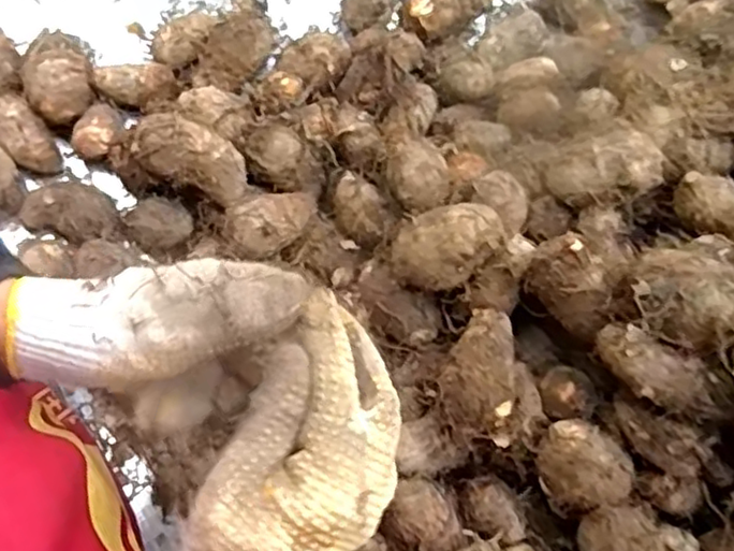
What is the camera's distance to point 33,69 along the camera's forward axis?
0.481 metres

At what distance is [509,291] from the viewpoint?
0.455m

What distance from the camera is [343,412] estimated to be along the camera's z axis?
29.2 cm

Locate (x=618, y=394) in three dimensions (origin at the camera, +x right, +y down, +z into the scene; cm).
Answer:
(14.4, 7.0, 44.8)

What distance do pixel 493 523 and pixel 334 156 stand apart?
26.1 cm

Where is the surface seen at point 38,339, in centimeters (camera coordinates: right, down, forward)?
(-14.7, 2.9, 29.8)

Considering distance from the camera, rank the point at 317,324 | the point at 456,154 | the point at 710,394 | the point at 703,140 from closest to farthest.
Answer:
the point at 317,324 → the point at 710,394 → the point at 703,140 → the point at 456,154

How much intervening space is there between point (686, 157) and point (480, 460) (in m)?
0.221

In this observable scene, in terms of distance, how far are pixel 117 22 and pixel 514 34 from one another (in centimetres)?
31.5

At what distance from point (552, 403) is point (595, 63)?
0.821 feet

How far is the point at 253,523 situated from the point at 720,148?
0.349 m

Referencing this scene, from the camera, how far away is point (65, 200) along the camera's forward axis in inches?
18.94

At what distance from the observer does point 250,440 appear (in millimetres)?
293

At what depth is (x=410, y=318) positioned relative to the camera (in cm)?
47.0

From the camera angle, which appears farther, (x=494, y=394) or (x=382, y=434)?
(x=494, y=394)

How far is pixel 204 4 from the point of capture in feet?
1.827

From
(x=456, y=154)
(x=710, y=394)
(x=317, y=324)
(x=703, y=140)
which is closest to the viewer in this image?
(x=317, y=324)

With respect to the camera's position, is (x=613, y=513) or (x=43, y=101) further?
(x=43, y=101)

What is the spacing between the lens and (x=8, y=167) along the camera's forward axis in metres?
0.481

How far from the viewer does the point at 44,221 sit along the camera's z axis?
1.594 feet

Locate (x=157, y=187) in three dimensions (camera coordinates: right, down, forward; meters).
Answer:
(-0.153, -0.064, 0.491)

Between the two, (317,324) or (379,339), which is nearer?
(317,324)

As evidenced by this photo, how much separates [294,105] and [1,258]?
249mm
